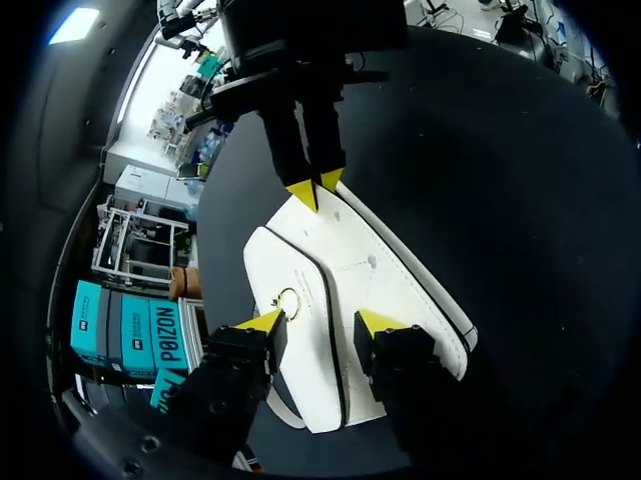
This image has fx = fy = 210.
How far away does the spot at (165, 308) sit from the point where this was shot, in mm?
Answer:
779 mm
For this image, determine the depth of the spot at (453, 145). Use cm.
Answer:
12.8 cm
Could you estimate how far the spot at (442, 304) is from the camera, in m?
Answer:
0.119 m
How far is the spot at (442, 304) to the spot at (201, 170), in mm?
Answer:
1947 mm
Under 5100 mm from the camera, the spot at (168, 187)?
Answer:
yes
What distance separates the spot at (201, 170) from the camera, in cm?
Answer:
158.3 cm
